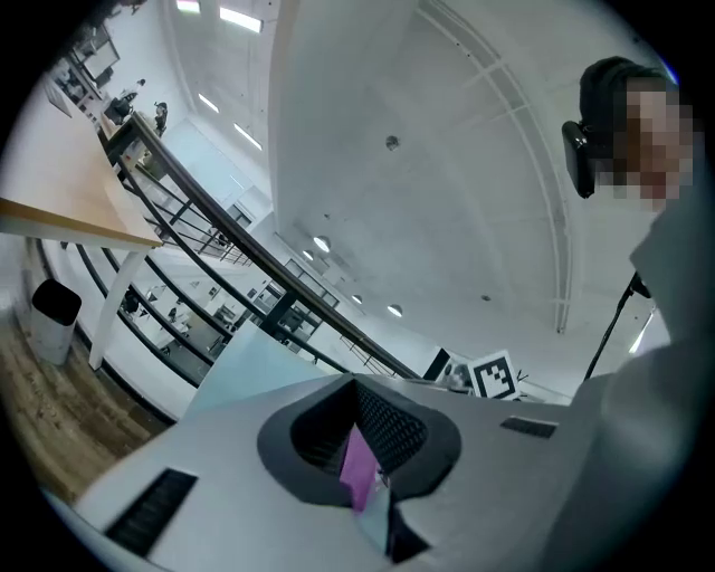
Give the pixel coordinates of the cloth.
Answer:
(358, 475)

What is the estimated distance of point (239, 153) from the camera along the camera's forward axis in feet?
11.51

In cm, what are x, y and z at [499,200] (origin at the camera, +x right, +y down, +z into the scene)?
(199.5, -118.8, 180.1)

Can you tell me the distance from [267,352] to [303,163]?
10.954ft

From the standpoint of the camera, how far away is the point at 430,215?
8.928 feet

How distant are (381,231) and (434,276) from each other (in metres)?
1.60

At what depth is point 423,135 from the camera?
5.775ft

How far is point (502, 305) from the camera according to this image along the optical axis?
2.93m

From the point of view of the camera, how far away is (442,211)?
2532 mm

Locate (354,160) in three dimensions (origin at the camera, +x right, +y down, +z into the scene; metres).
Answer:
(-0.044, -2.258, 2.645)

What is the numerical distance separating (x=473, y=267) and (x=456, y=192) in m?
1.49

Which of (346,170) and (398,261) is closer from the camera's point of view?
(346,170)

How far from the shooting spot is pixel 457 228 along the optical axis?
2.58 m

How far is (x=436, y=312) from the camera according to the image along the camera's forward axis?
14.878 ft

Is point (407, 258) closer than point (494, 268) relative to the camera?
No

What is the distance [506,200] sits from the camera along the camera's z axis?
173.0cm

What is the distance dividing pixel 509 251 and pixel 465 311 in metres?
1.99

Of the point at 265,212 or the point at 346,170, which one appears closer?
the point at 346,170
